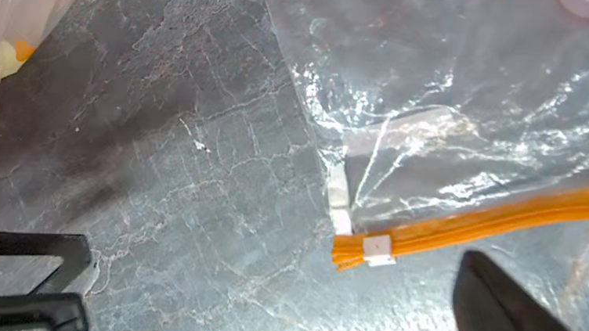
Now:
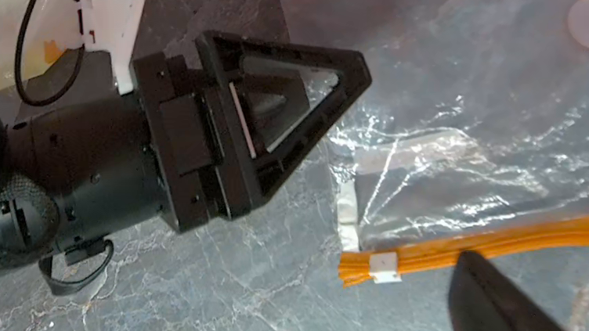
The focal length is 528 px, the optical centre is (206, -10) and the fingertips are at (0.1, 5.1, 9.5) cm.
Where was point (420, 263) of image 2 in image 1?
[414, 245]
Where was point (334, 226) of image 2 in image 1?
[325, 210]
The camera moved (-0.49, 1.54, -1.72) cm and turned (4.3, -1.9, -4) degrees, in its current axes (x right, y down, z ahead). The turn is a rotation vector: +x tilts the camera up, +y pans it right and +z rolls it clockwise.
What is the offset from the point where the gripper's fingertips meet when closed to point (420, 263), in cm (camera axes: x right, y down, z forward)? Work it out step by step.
Match in image 1: (414, 245)
Lens distortion: small
Corrected for the turn = (414, 245) rotated by (-4.3, 1.9, 4) degrees = (423, 315)
Disparity in y = 315 - 263 = 52 px
Pixels from centre = 315 - (-10) = 325 px
Depth = (focal length * move down - pixels from centre * move ahead) / disparity = (528 * 1.54 - 325 * (-1.72)) / 52 = (813.12 - (-559)) / 52 = 1372.12 / 52 = 26.4 cm
Right of the camera ≈ 10.7 cm
Down from the camera ≈ 12.7 cm
Offset = (right, down, depth) - fingertips = (10.7, 12.7, 26.4) - (0.1, 5.1, 9.5) = (10.6, 7.6, 16.9) cm
Is that point where the fingertips would close? no
